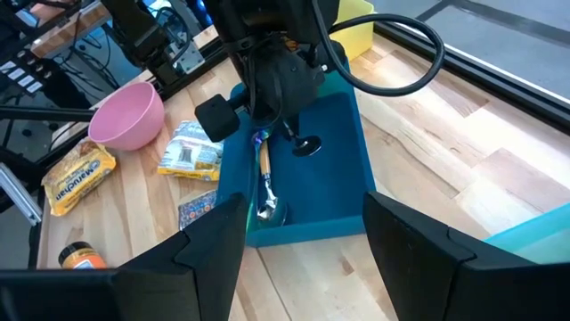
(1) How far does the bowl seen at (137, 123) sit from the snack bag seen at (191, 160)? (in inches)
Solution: That's roughly 5.8 inches.
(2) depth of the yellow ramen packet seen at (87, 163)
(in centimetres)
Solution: That's 54.8 centimetres.
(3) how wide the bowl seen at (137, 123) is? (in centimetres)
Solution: The bowl seen at (137, 123): about 13.0 centimetres.
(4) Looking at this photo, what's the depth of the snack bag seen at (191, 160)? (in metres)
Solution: 0.444 metres or so.
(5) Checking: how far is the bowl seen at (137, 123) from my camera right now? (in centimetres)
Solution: Around 50.9 centimetres.
